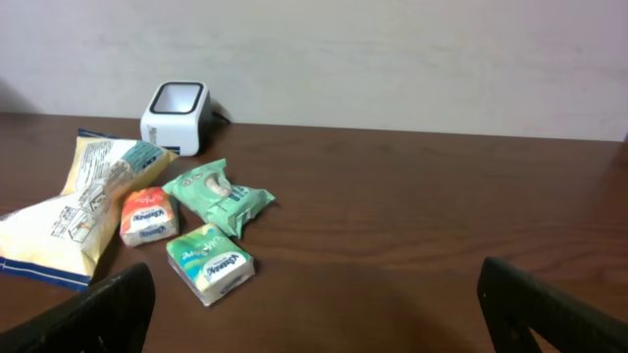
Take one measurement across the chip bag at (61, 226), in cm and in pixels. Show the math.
Physical span ≈ 18.3 cm
Endpoints: (28, 276), (121, 139)
Apparent span = √((121 - 28)² + (276 - 139)²) = 166 px
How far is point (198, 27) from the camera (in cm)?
53.4
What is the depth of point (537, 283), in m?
0.07
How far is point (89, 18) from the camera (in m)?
0.54
